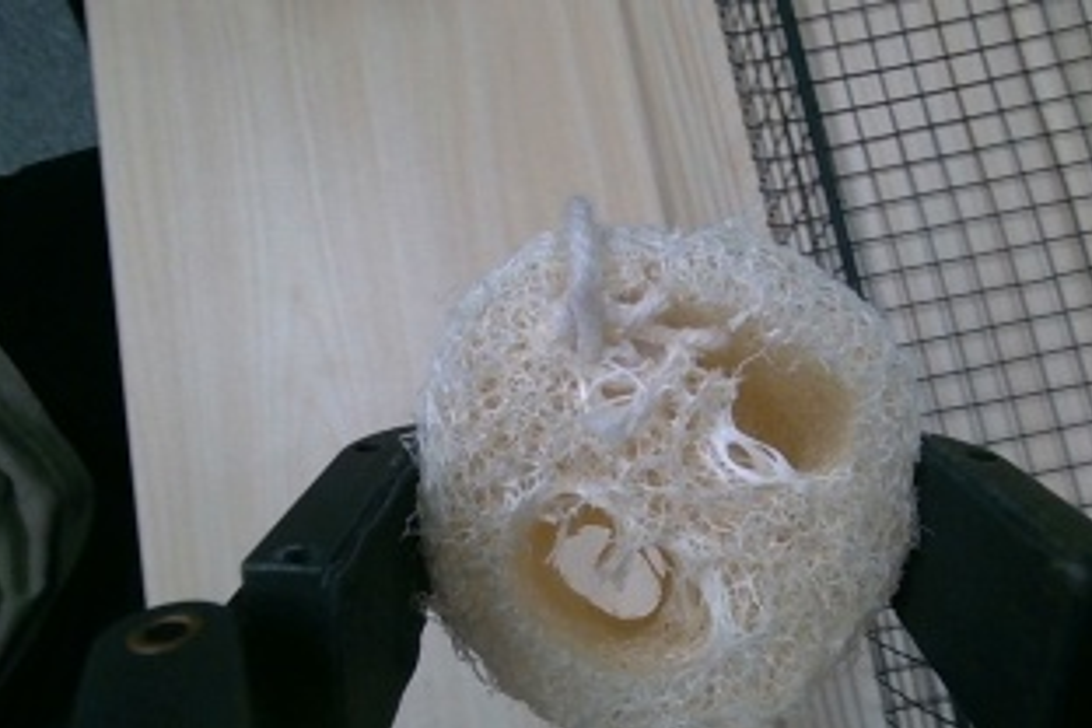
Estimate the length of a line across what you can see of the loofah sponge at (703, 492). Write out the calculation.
Physical span ≈ 5.1 cm
Opposite edges: (418, 452), (910, 522)
Span in pixels = sqrt((910 - 418)^2 + (522 - 452)^2) = 497 px
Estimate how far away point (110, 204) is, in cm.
29.1
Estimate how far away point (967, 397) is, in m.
0.263
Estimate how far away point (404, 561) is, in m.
0.081
